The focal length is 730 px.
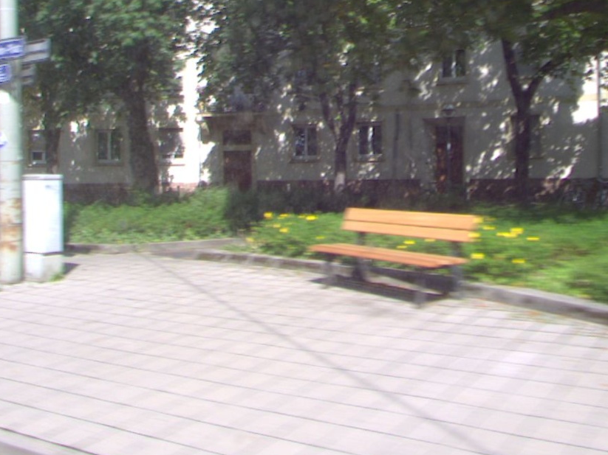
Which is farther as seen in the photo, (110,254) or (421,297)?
(110,254)

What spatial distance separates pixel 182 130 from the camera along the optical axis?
33802 mm

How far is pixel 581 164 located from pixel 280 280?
2092cm

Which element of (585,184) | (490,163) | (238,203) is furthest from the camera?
(490,163)

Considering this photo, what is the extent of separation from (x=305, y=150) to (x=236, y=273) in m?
23.0

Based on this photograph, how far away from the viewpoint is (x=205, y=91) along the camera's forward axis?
27056 mm

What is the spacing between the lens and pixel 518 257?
23.6 feet

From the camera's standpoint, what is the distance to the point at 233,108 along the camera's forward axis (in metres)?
33.2

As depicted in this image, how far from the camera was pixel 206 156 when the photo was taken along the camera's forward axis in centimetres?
3350

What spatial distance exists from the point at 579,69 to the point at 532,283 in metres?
18.5

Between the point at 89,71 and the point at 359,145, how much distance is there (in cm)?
1535

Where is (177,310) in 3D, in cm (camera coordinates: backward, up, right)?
(-761, -81, -129)

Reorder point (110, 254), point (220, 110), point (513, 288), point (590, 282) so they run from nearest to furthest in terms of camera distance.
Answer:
point (590, 282) → point (513, 288) → point (110, 254) → point (220, 110)

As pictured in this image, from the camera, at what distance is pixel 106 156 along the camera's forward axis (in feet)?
114

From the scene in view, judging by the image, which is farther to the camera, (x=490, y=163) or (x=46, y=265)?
(x=490, y=163)

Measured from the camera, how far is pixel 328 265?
8180 millimetres

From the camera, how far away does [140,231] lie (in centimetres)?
1256

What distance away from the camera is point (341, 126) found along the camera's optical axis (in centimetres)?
2786

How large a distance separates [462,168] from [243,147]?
9959 mm

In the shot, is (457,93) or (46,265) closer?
(46,265)

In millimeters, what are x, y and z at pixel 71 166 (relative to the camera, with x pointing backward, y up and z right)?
(-34234, 2781, -10732)

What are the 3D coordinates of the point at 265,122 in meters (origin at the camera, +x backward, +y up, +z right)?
(-32.40, 4.55, -1.70)

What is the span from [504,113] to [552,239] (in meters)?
21.5
